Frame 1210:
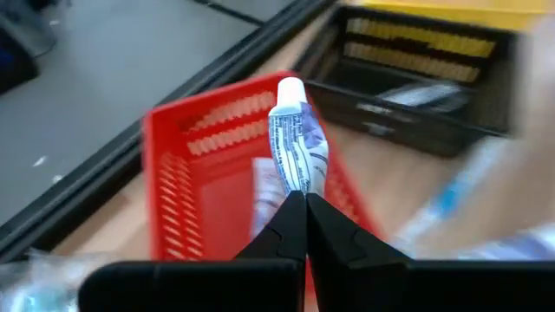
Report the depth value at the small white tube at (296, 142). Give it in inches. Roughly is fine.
5 inches

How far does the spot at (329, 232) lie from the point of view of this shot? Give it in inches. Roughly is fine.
3 inches

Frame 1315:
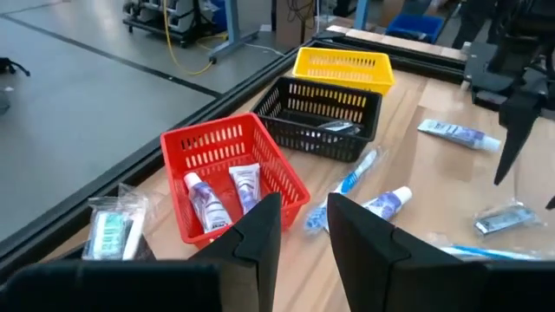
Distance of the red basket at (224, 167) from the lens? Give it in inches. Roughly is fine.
14 inches

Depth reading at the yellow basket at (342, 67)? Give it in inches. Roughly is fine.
20 inches

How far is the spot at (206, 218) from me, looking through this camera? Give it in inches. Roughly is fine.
11 inches

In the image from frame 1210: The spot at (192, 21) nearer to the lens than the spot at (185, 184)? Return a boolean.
false

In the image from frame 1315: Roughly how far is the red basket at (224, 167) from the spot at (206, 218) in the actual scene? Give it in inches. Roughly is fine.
3 inches

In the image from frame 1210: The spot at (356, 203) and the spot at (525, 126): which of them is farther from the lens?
the spot at (525, 126)

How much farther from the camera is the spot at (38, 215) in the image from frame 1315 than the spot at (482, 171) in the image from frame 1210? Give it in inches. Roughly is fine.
41 inches

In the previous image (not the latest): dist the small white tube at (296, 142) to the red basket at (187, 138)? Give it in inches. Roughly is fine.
5 inches

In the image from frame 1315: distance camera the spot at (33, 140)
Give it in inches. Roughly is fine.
65 inches

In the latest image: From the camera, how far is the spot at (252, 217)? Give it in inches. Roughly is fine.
3 inches

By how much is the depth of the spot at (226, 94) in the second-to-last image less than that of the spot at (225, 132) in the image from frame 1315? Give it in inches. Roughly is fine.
5 inches

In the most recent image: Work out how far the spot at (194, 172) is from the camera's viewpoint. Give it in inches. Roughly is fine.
12 inches

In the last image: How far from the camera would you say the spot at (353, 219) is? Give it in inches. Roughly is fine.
3 inches

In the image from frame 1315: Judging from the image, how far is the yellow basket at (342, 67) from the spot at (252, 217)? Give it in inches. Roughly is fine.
19 inches

